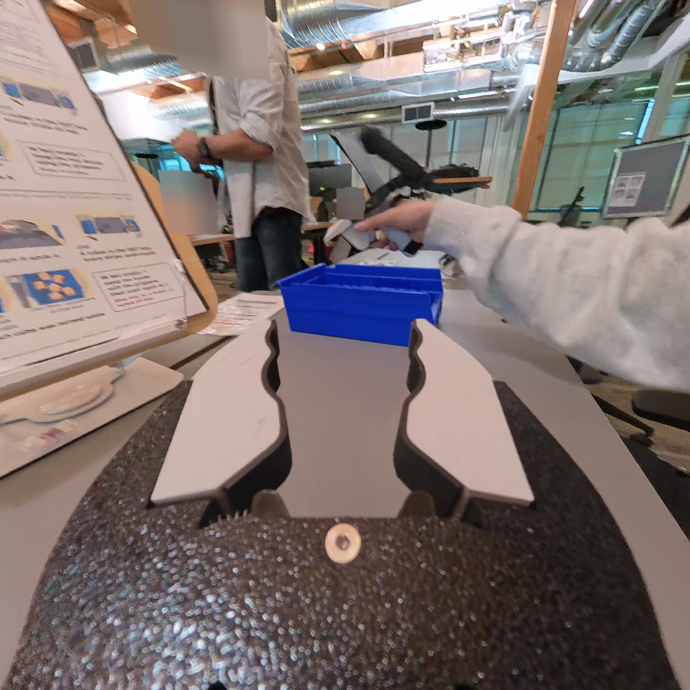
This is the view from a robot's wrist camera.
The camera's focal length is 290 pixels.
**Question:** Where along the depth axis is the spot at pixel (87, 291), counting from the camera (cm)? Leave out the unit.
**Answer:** 30.2

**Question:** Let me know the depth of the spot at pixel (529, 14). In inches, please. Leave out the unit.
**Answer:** 118.7

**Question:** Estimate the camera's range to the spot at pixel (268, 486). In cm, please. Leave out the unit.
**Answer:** 7.2

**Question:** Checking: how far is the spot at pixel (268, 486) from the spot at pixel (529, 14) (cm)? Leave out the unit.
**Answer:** 494.8

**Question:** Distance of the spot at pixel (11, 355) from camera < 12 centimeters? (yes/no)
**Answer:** No.

